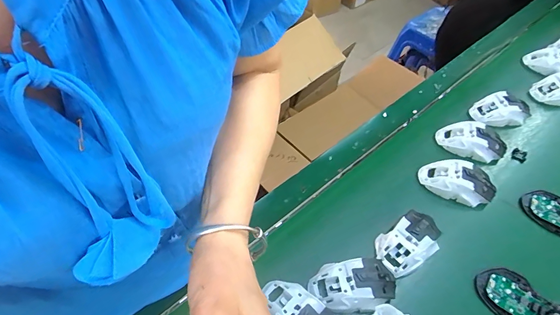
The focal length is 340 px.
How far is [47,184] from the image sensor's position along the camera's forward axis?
16.2 centimetres

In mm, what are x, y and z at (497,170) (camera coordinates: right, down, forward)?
(373, 22, 606)

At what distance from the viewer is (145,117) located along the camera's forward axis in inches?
7.47

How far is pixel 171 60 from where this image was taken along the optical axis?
0.596 feet

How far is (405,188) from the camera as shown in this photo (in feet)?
1.90

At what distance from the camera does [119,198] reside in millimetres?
201

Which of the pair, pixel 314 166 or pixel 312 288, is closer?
pixel 312 288

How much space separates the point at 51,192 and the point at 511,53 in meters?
0.95

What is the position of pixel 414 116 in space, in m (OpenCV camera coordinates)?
(0.263, -0.081, 0.685)

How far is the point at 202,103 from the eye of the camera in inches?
8.16

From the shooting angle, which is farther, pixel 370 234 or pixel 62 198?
pixel 370 234

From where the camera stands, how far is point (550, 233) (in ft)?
1.80

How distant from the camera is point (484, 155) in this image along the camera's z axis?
0.62 m

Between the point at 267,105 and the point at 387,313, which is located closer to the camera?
the point at 267,105

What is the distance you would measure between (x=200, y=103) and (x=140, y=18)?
0.06m

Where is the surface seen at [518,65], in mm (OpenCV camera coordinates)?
(534, -206, 800)

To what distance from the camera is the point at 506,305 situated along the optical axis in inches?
18.37

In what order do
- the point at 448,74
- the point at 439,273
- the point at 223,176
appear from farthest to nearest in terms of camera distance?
the point at 448,74
the point at 439,273
the point at 223,176

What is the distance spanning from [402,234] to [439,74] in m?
0.44

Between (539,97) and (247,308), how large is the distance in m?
0.79

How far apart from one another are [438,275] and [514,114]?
0.37m

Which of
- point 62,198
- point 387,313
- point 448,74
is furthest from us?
point 448,74

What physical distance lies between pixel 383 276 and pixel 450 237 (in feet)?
0.43
